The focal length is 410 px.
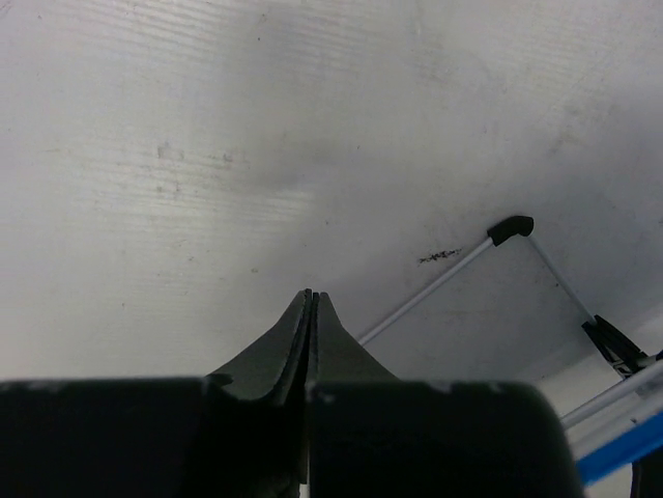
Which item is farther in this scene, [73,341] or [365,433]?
[73,341]

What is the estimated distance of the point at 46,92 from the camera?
6.86 inches

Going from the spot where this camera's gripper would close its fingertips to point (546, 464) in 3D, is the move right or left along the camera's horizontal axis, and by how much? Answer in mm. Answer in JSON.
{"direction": "right", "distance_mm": 20}

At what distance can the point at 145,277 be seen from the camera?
0.220m

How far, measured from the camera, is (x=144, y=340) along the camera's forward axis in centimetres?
23.8

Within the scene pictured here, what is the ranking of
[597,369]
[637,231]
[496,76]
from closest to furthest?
[496,76]
[637,231]
[597,369]

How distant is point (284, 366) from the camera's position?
80 mm

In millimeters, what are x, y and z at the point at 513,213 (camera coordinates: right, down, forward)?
(107, -24, 236)

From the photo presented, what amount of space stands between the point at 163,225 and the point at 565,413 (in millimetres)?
336

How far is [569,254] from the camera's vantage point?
256mm

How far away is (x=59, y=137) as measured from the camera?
7.19 inches

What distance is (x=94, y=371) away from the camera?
0.243 meters

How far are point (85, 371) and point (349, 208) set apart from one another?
0.607ft

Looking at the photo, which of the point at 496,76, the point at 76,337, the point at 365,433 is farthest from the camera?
the point at 76,337

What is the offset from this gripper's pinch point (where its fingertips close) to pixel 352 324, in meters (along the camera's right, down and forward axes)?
(0.020, 0.027, 0.106)

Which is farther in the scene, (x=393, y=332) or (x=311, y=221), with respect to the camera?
(x=393, y=332)

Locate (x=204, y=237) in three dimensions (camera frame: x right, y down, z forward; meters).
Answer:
(-0.066, -0.009, 0.215)

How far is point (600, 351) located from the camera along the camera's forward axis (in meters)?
0.279

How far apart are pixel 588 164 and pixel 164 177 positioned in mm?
231

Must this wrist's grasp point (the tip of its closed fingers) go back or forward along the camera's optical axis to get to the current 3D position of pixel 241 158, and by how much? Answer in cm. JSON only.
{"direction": "forward", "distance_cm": 5.0}

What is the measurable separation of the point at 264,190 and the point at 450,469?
0.626 feet

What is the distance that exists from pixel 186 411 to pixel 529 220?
0.244 m

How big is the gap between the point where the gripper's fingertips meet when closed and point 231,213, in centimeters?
8.6

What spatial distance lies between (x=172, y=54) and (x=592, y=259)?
10.58 inches

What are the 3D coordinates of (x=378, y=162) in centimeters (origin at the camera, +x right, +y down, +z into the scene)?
(2.5, -4.7, 21.1)

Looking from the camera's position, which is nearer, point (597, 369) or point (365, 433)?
point (365, 433)

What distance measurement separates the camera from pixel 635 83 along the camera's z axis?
0.211 metres
